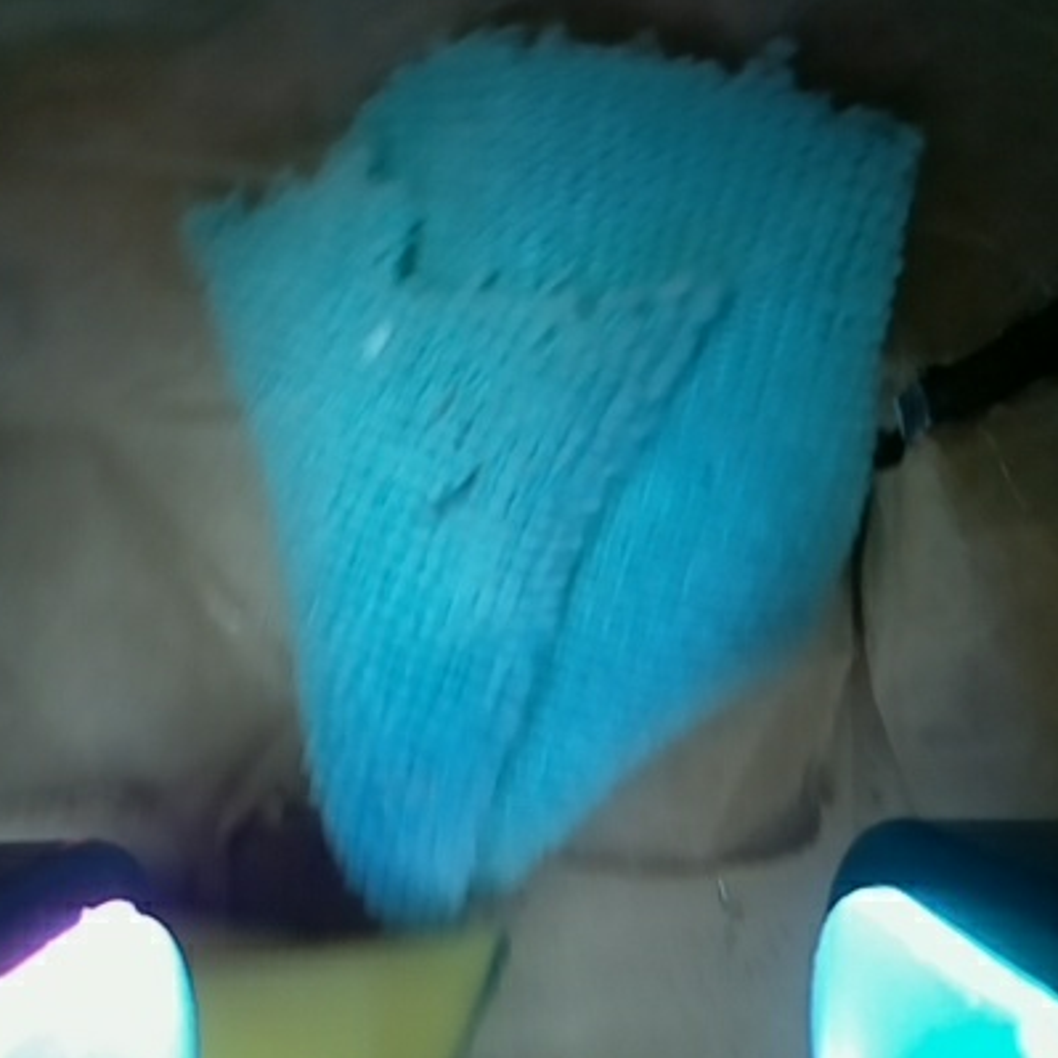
What width must the gripper clear to close on the blue cloth at (550, 343)?
5.6 cm
camera to the blue cloth at (550, 343) distance pls
7.3 cm
